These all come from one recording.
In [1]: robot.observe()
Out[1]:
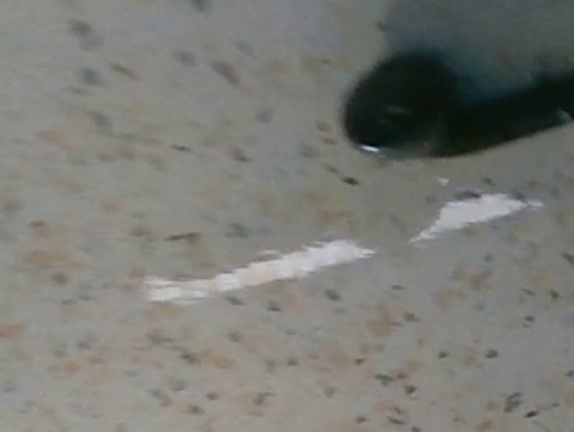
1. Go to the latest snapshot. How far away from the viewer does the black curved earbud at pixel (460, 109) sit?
4.0in
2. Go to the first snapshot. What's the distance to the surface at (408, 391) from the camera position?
5.1in
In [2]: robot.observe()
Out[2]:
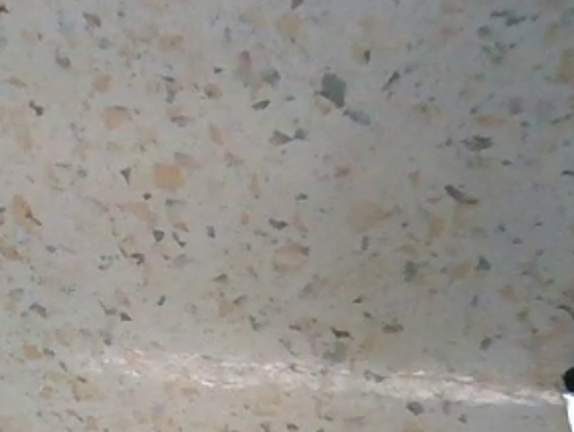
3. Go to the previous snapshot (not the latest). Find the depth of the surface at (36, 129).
4.9in
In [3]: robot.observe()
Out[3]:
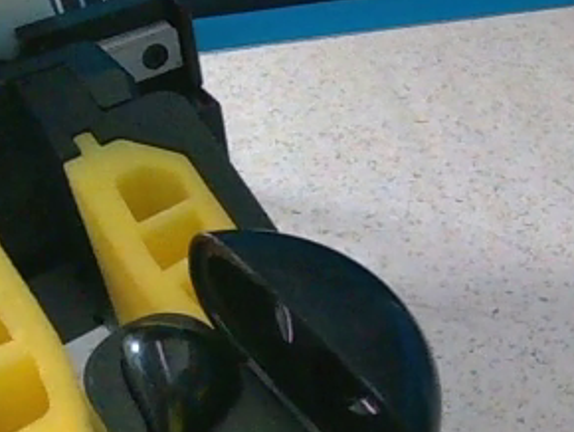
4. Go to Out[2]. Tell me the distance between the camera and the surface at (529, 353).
4.1in
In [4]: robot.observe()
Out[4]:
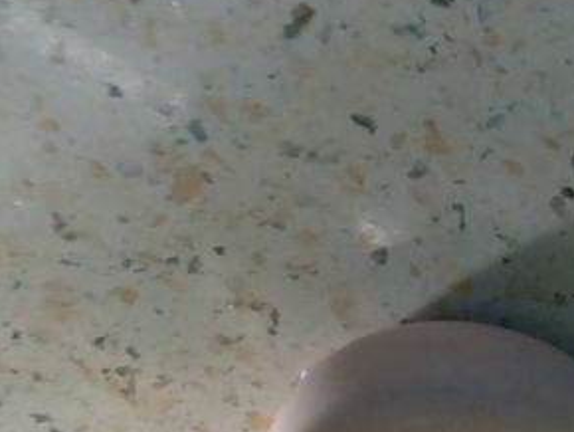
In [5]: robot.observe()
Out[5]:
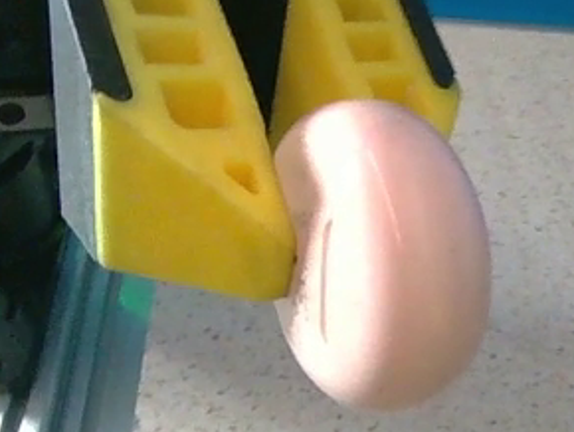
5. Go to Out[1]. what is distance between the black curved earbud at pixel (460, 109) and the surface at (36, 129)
2.5in
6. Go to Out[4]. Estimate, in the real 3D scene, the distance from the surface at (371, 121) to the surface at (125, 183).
1.2in
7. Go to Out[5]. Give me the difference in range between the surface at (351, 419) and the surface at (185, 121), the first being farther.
10.2in
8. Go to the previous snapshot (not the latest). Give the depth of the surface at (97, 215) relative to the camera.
4.0in
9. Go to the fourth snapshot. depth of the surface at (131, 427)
4.7in
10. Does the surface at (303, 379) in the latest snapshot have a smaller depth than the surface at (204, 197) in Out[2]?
Nope
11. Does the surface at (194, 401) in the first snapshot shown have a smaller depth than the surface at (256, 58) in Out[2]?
Nope
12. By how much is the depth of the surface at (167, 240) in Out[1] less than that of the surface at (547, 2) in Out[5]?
21.8in
